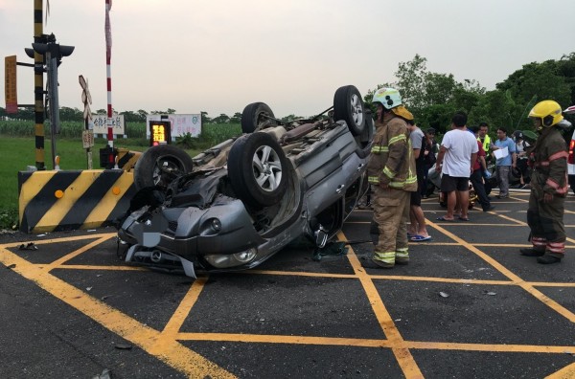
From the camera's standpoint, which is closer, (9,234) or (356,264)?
(356,264)

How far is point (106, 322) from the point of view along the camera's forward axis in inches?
138

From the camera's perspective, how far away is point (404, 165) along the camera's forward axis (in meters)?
4.84

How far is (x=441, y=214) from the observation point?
8219 mm

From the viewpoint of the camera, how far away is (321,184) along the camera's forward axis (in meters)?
5.23

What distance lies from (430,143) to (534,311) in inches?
192

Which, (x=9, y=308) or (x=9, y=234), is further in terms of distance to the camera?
(x=9, y=234)

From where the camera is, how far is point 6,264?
16.0 ft

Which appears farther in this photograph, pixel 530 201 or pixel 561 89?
pixel 561 89

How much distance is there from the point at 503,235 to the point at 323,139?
120 inches

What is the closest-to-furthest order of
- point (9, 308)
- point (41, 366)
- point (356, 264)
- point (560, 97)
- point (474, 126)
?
point (41, 366)
point (9, 308)
point (356, 264)
point (474, 126)
point (560, 97)

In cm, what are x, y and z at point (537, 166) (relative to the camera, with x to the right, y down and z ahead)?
(285, -27, 525)

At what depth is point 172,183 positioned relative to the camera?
4.88 m

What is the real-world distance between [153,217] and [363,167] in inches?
115

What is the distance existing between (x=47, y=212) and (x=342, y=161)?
13.3 ft

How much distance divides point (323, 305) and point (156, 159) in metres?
2.73

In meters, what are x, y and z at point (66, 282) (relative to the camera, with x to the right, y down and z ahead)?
(-2.09, 0.88, 4.36)

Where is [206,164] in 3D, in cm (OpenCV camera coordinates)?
(-101, -32, 576)

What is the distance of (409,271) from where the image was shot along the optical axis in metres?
4.82

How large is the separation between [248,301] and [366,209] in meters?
5.15

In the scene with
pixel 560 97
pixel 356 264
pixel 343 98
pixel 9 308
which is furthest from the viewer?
pixel 560 97

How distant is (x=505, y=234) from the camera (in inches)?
258

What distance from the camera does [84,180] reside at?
6.52 m
